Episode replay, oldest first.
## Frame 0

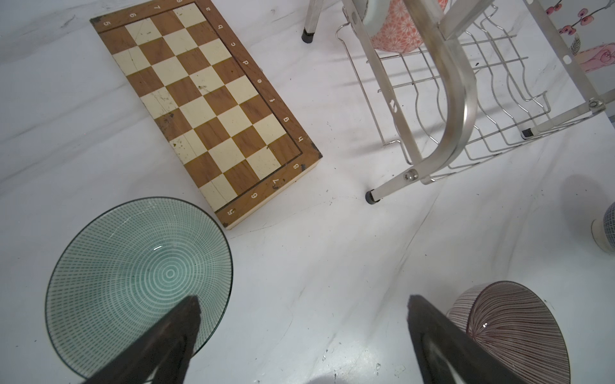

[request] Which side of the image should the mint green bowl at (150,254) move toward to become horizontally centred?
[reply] right
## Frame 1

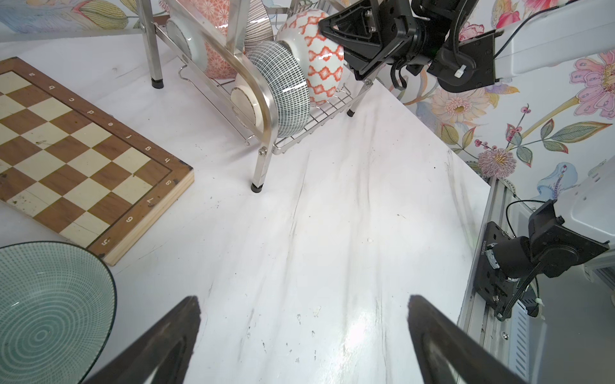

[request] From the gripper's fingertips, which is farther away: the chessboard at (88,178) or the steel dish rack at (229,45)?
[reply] the chessboard
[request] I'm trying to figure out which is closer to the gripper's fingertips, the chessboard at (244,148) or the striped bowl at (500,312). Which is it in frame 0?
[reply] the chessboard
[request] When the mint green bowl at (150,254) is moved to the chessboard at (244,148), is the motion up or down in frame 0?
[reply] up
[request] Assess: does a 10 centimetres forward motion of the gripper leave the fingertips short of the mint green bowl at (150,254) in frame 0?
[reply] no
